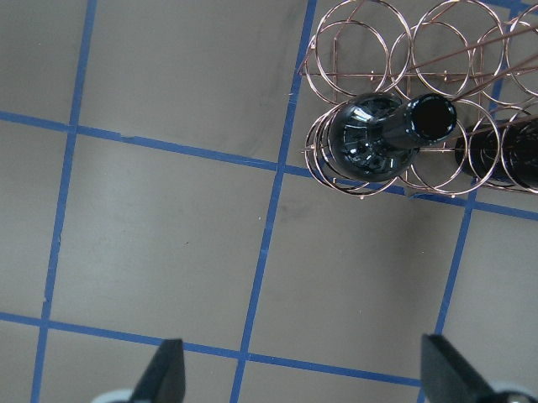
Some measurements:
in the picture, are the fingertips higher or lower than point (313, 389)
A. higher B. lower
A
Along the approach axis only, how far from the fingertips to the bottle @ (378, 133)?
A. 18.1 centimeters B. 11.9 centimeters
B
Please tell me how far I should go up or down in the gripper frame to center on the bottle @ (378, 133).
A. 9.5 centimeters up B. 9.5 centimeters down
A
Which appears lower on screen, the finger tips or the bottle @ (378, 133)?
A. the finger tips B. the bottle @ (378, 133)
A
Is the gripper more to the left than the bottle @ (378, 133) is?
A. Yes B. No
A
